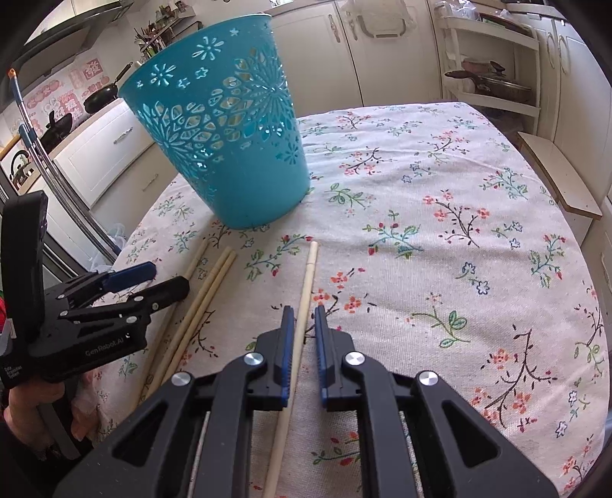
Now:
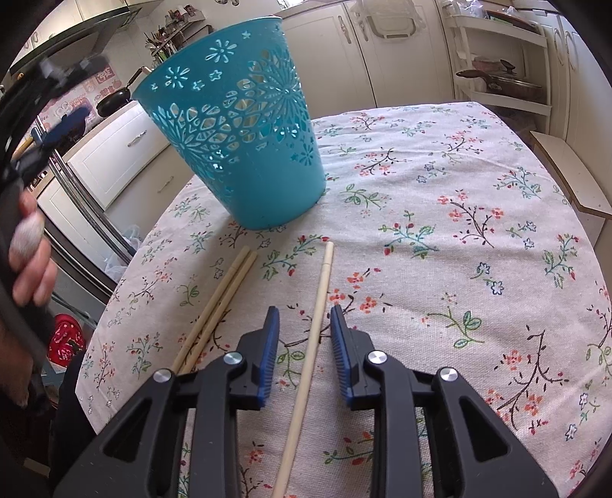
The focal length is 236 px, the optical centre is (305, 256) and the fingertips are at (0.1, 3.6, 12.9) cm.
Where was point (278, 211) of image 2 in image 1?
[262, 210]
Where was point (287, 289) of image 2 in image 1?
[271, 290]
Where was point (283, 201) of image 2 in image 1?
[267, 200]
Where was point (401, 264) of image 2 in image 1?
[386, 264]
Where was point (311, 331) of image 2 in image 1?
[296, 332]
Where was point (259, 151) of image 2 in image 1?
[243, 150]
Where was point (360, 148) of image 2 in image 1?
[345, 147]
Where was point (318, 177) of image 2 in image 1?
[302, 176]
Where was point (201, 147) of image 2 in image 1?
[185, 145]
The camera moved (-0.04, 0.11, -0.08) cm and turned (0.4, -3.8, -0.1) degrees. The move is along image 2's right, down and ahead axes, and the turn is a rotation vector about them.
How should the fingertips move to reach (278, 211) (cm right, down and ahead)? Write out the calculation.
Same point in image 1: (262, 210)
Lens distortion: small
With the camera's turn undone = (262, 210) rotated by (-0.4, 3.8, 0.1) degrees = (278, 212)
Shift in y = 212 − 211 = 1 px, too small to triangulate
Depth by eye ≈ 18.9 cm
Right of the camera = (x − centre x) × depth / focal length = (278 − 305) × 18.9 / 236 = -2.2 cm
Down from the camera = (y − centre y) × depth / focal length = (211 − 256) × 18.9 / 236 = -3.6 cm
From the fingertips = (right, down, depth) − fingertips = (-2.2, -3.6, 18.9) − (0.1, 3.6, 12.9) = (-2.3, -7.2, 6.0) cm
Between the fingers? no
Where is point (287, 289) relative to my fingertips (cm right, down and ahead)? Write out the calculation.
Same point in image 1: (271, 290)
Lens distortion: small
With the camera's turn undone = (271, 290) rotated by (-0.4, 3.8, 0.1) degrees = (287, 291)
Shift in y = 291 − 289 = 2 px, too small to triangulate
Depth by eye ≈ 15.3 cm
Right of the camera = (x − centre x) × depth / focal length = (287 − 305) × 15.3 / 236 = -1.2 cm
Down from the camera = (y − centre y) × depth / focal length = (289 − 256) × 15.3 / 236 = 2.1 cm
From the fingertips = (right, down, depth) − fingertips = (-1.2, 2.1, 15.3) − (0.1, 3.6, 12.9) = (-1.3, -1.5, 2.4) cm
Between the fingers? no
